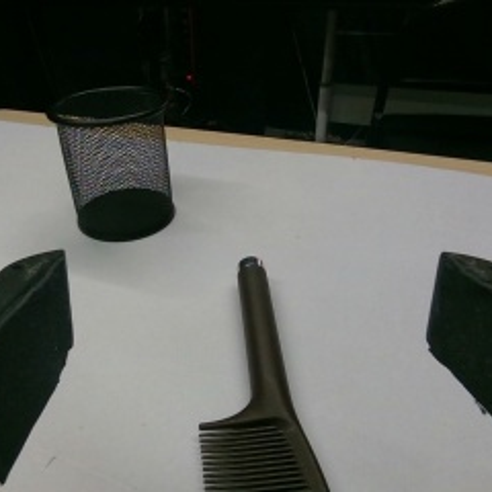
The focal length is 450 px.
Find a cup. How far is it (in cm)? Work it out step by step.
Pixel: (128, 203)
Opposite edges: (105, 89), (116, 240)
Apparent size = sqrt((116 - 105)^2 + (240 - 89)^2) = 151 px
Real size ≈ 12.3 cm
Depth = focal length * real size / apparent size = 450 * 12.3 / 151 = 36.7 cm
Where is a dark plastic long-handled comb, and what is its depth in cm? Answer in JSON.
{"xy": [257, 456], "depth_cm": 18.8}
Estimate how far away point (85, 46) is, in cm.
160.1
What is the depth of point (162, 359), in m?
0.246
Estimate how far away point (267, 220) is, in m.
0.366
